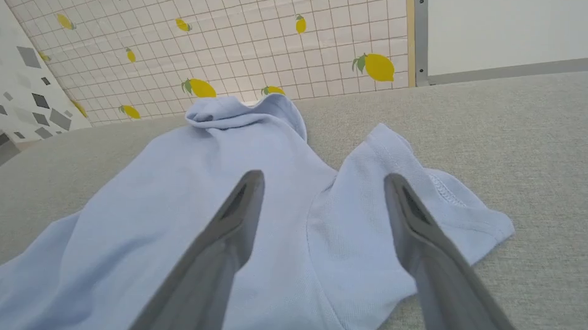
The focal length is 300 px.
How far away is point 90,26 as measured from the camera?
3.265ft

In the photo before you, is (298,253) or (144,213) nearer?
(298,253)

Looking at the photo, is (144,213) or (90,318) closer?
(90,318)

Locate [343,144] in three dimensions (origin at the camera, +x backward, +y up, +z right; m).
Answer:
(-0.308, 0.021, 0.052)

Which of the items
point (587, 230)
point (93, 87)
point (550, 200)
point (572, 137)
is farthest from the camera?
point (93, 87)

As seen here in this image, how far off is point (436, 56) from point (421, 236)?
108.8 cm

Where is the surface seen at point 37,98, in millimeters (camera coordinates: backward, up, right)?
(-1267, 275, -1050)

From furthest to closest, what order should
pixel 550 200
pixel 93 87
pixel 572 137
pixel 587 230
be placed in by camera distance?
pixel 93 87, pixel 572 137, pixel 550 200, pixel 587 230

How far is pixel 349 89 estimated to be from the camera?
931mm

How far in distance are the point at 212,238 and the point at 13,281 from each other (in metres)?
0.24

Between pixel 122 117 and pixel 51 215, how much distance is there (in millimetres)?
1012

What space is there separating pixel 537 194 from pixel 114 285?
303 mm

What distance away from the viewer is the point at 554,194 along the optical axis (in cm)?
20.2

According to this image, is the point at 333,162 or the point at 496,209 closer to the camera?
the point at 496,209

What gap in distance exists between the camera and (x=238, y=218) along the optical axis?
8.5 cm

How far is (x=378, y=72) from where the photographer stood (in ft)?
2.88

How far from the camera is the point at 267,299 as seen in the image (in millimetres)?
169

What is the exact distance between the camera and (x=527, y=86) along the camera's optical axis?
33.4 cm

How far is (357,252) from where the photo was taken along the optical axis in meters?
0.18

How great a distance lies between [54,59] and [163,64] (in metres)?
0.44

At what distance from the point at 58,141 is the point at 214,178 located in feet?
1.45

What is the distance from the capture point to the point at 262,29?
87.8cm

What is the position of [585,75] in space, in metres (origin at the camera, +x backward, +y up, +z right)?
(-0.326, 0.106, 0.347)
